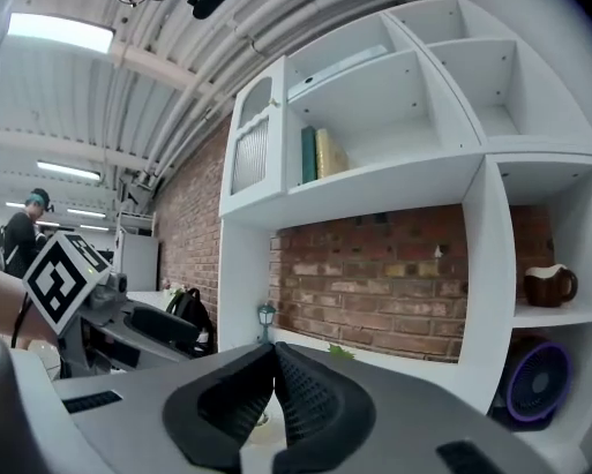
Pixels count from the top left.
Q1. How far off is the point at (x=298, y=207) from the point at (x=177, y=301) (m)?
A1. Approx. 1.000 meters

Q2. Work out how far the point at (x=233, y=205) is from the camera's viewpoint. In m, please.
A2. Approx. 0.554 meters

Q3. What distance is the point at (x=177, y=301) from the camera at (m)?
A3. Approx. 0.921 meters

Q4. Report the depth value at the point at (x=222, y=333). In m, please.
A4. Approx. 0.546 meters

